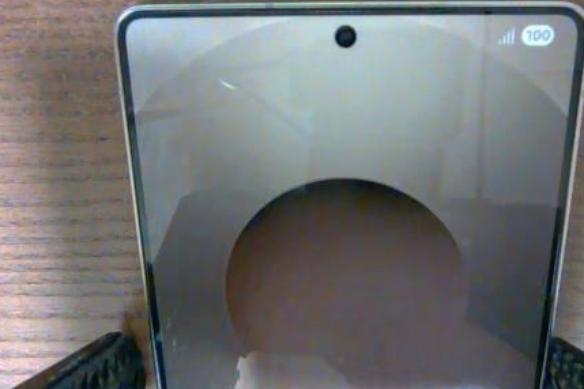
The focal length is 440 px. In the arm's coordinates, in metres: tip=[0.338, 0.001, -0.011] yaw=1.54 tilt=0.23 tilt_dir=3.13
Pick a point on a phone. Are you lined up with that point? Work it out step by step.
Phone: at (351, 129)
Spot straight below the gripper: (340, 361)
Gap right in the picture ≈ 0.001 m
Gap up in the picture ≈ 0.050 m
Picture right, in the arm's axes = (cos(yaw), sin(yaw)) = (cos(1.54), sin(1.54)) = (0.031, 1.000)
Picture up, in the arm's axes = (-sin(yaw), cos(yaw)) = (-1.000, 0.031)
Move = gap right × picture right + gap up × picture up = 0.001 × (0.031, 1.000) + 0.050 × (-1.000, 0.031) = (-0.050, 0.003) m
Goal = tip + move = (0.338, 0.001) + (-0.050, 0.003) = (0.288, 0.004) m
Distance to move = √((-0.050)² + 0.003²) = 0.050 m
Lined up (within 0.02 m)? 0.050 ≥ 0.02, so no
